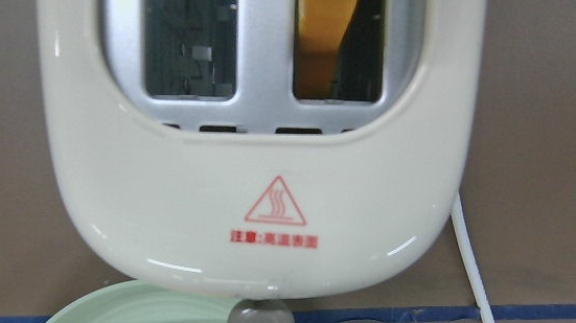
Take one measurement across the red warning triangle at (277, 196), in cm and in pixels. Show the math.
Actual size ~ 1.4 cm
Edge pixels: (275, 222), (279, 176)
Size in pixels = sqrt((279 - 275)**2 + (222 - 176)**2) = 46 px
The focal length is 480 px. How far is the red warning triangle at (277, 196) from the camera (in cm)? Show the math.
Distance = focal length * actual size / size in pixels = 480 * 1.4 / 46 = 14.6 cm
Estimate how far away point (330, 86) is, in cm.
15.9
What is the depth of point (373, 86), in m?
0.144
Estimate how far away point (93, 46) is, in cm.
13.3
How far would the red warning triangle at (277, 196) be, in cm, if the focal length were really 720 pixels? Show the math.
Distance = focal length * actual size / size in pixels = 720 * 1.4 / 46 = 21.9 cm
